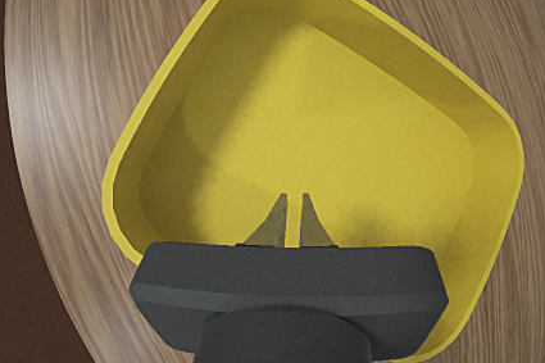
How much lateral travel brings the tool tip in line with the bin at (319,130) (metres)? Right 0.015 m.
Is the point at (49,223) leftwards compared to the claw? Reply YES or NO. YES.
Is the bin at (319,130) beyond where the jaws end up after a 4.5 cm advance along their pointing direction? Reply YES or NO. YES.
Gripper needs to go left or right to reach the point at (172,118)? Left.
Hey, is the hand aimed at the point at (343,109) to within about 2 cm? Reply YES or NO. NO.
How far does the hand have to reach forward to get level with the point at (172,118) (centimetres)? 8.5 cm.
